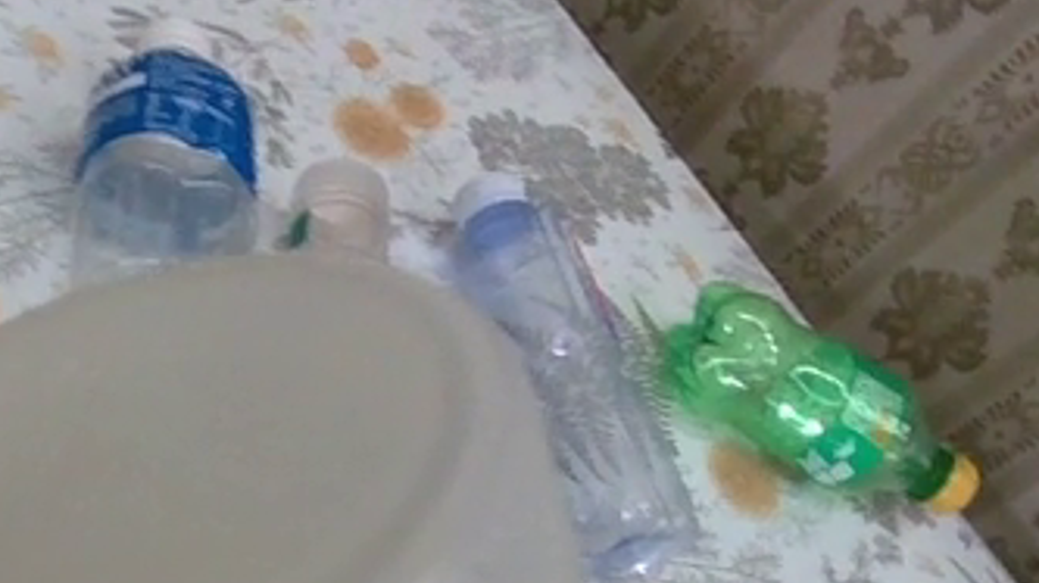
Operator: For the green bottle, the stationary target, which direction must the white cap at (488, 191) be moved horizontally in the image?
Robot: Right
Operator: Is the green bottle too wide for a 10 centimetres grip? Yes or no?
Robot: No
Operator: Relative to the photo, should the green bottle be pushed down or up so it arrives at the white cap at (488, 191)?
Robot: Up
